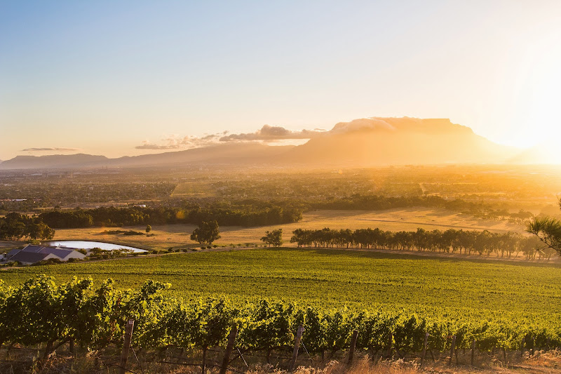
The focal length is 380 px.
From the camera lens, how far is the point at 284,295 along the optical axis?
39.9 meters

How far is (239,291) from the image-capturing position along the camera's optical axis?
137 ft

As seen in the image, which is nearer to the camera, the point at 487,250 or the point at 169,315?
the point at 169,315

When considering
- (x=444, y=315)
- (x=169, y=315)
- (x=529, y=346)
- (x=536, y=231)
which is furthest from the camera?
(x=444, y=315)

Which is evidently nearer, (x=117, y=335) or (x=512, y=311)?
(x=117, y=335)

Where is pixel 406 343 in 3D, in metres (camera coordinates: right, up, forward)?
(6.74, -8.37, 20.34)

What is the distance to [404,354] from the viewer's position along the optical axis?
68.2 ft

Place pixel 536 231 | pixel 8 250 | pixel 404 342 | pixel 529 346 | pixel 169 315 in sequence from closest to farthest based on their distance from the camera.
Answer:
pixel 536 231
pixel 169 315
pixel 404 342
pixel 529 346
pixel 8 250

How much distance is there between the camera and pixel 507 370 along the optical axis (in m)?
17.3

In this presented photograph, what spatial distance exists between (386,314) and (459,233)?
2109 inches

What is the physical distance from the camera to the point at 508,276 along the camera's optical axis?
5297 centimetres

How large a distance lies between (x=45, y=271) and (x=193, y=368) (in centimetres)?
4607

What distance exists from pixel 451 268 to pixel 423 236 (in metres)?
15.9

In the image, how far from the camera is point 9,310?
590 inches

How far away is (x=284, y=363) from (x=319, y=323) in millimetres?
2763

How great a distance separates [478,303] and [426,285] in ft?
24.7

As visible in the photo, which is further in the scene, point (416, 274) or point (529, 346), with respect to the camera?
point (416, 274)

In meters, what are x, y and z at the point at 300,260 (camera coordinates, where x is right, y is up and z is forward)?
(3.30, -12.15, 62.72)

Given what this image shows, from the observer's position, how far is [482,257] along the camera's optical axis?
67688mm

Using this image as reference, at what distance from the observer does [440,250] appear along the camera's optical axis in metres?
74.1

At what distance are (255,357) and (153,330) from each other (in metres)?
4.83

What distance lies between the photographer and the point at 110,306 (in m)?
15.4

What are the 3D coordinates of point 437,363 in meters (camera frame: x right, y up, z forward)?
(7.93, -8.94, 19.23)
